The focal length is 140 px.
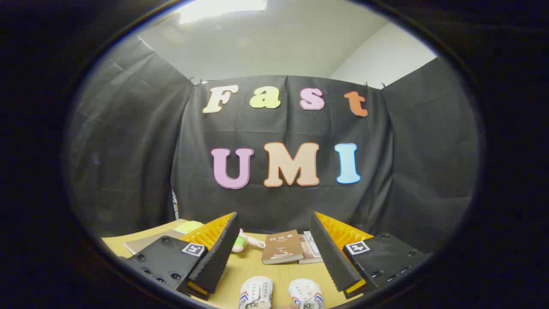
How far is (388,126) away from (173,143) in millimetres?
1778

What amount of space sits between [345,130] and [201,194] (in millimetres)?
1198

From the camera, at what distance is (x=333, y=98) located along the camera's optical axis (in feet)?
3.327

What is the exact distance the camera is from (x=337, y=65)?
2176mm

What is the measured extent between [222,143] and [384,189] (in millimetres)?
1267

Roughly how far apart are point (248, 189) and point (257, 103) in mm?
758

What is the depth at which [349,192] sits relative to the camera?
0.851m

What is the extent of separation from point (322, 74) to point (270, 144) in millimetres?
2863

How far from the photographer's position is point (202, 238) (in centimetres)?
8.2

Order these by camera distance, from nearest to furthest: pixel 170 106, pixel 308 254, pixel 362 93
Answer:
pixel 308 254 < pixel 170 106 < pixel 362 93

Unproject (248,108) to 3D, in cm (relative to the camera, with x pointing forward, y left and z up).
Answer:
(102.7, 23.5, 46.2)

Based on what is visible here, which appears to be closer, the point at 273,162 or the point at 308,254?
the point at 308,254

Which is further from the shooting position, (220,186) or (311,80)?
(311,80)

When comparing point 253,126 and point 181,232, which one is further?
point 253,126

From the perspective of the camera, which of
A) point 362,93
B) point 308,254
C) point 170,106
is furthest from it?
point 362,93

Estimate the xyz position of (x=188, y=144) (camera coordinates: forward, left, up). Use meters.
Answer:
(0.940, 0.695, 0.139)

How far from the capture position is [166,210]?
77.4 cm

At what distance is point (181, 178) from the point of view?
2.878ft

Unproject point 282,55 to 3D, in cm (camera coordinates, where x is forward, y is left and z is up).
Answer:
(196.1, -8.7, 229.6)

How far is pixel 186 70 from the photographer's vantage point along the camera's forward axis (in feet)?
3.184

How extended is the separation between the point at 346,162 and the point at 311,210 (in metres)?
0.439

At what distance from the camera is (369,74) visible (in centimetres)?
121.1

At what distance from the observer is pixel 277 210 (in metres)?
0.885
